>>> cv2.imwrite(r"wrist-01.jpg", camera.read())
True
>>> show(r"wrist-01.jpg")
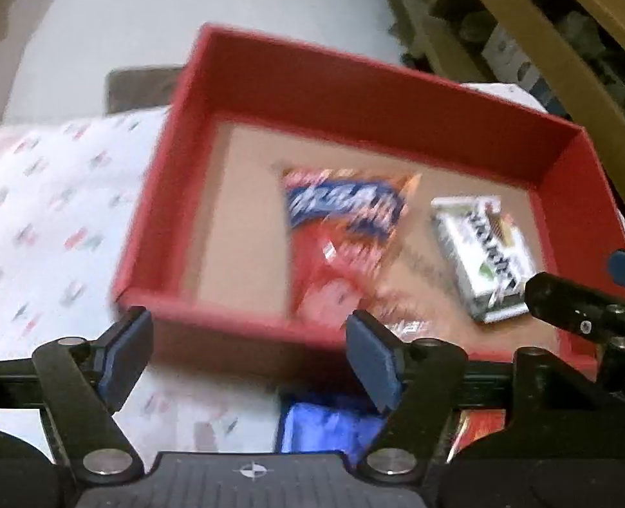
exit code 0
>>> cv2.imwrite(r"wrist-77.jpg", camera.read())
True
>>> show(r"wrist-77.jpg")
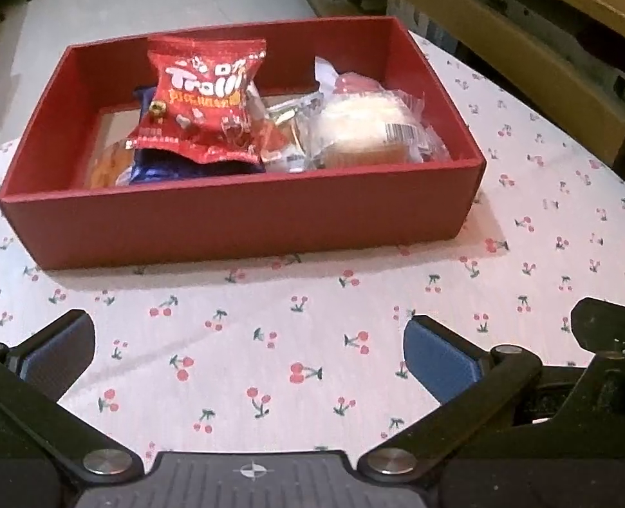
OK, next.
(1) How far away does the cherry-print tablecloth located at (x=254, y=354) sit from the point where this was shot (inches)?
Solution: about 10.3 in
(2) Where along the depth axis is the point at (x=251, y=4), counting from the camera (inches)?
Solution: about 45.9 in
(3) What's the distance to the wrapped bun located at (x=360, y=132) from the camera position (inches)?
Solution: about 10.9 in
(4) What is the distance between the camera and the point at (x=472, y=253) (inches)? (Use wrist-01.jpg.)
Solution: about 11.3 in
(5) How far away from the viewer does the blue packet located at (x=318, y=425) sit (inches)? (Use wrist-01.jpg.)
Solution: about 8.5 in
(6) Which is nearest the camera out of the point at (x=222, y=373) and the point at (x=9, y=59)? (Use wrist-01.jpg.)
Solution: the point at (x=222, y=373)
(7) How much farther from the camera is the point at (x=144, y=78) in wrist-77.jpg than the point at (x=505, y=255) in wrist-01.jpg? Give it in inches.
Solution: 3.2 in
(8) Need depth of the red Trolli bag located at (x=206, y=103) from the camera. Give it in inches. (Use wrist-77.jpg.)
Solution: about 10.6 in
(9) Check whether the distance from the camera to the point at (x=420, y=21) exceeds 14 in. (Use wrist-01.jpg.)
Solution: yes
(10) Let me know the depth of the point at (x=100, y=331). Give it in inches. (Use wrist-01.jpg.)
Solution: about 8.8 in
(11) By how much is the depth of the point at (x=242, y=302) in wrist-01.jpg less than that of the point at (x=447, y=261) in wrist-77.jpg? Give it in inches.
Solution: 2.1 in
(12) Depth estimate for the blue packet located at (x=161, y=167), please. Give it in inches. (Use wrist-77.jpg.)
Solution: about 10.3 in
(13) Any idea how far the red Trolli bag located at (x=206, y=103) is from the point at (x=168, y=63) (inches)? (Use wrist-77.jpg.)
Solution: about 1.7 in
